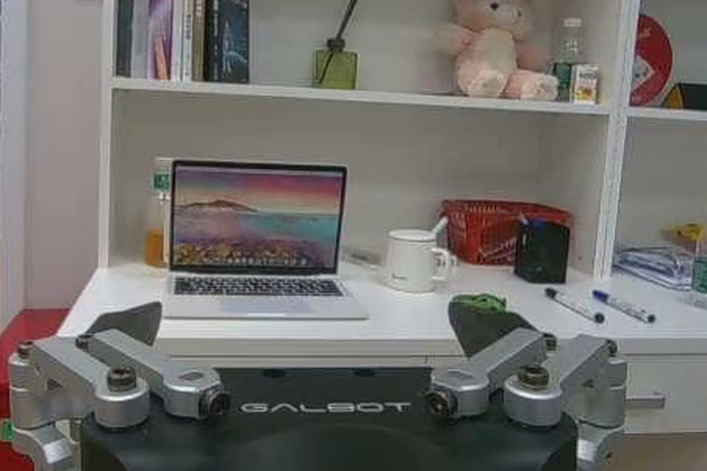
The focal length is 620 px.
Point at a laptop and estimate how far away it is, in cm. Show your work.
Pixel: (257, 227)
Edge pixels: (170, 238), (337, 240)
Apparent span = √((337 - 170)² + (240 - 238)²) = 167 px
Physical span ≈ 29.2 cm
Distance from the camera = focal length · physical span / apparent span = 620 · 29.2 / 167 = 108.4 cm
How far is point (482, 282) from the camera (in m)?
1.158
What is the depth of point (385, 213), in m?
1.421
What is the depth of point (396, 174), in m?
1.415
